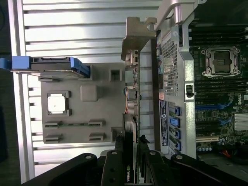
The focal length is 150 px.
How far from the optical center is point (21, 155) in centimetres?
40.4

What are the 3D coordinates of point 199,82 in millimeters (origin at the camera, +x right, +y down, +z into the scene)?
(195, -32, 390)

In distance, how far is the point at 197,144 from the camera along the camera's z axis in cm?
39.5

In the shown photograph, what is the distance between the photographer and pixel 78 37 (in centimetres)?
39.7

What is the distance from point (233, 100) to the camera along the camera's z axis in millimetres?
395

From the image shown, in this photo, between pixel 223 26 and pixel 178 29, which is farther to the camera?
pixel 223 26

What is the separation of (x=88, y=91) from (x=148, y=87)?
0.643 ft

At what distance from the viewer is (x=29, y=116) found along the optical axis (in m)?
0.400

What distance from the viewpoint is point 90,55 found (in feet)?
1.311

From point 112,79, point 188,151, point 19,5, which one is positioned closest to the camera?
point 188,151

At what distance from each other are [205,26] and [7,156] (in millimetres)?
1687

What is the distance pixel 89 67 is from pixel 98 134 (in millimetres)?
171

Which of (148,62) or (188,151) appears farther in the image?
(148,62)

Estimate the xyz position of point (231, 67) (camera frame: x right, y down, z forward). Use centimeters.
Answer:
(27.9, -7.0, 38.9)

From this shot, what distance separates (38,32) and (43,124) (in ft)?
0.783

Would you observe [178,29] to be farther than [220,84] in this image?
No

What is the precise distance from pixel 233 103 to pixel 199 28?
0.701 feet

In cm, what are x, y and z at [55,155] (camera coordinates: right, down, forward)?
(-18.3, 16.4, 40.7)

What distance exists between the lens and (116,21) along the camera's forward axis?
396 mm

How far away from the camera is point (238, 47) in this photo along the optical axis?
39.0 cm

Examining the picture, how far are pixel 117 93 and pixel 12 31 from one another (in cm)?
31.9

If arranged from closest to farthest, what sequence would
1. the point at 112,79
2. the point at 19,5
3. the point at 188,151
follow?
the point at 188,151 → the point at 112,79 → the point at 19,5

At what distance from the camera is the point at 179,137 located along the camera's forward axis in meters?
0.264
